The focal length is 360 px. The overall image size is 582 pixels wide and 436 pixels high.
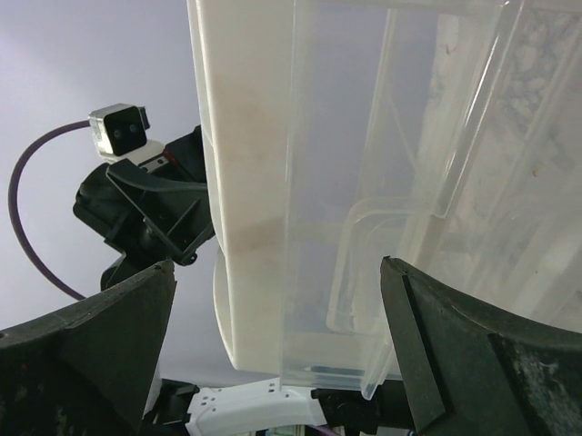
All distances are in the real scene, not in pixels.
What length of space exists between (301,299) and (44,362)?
13.4cm

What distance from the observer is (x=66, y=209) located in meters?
0.724

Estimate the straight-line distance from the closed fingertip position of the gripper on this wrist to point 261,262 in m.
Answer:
0.027

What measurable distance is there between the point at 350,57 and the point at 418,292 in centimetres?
7.9

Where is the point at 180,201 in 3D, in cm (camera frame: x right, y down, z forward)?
(-9.3, -1.6, 29.3)

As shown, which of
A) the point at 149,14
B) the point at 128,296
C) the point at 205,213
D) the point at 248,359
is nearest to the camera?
the point at 128,296

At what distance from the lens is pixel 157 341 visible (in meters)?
0.128

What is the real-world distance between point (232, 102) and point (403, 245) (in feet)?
0.319

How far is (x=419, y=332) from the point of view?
106mm

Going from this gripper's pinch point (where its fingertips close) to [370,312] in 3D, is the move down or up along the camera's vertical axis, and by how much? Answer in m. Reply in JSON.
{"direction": "down", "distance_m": 0.032}

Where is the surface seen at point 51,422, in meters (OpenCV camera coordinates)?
(-0.050, 0.042, 0.073)

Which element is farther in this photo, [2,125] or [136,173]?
[2,125]

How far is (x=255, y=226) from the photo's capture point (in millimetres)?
159

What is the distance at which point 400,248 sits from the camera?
0.540 feet

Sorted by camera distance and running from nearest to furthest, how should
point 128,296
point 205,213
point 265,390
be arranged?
1. point 128,296
2. point 205,213
3. point 265,390

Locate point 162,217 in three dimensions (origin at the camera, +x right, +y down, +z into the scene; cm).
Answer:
(-11.1, -0.3, 30.2)

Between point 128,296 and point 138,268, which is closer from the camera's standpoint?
point 128,296

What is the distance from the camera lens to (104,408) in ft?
0.301

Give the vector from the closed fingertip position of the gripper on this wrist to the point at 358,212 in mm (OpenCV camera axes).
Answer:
(34, -23, 6)

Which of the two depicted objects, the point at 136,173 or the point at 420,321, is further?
the point at 136,173

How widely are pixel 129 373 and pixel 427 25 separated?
142mm

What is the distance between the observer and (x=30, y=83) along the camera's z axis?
0.665m

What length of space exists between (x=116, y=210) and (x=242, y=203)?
289 millimetres

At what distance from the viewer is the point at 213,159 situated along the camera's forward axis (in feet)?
0.477

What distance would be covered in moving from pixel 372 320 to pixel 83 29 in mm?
727

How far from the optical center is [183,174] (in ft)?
1.183

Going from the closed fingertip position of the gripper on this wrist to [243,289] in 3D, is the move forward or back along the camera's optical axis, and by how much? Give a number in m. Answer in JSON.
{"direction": "forward", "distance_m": 0.036}
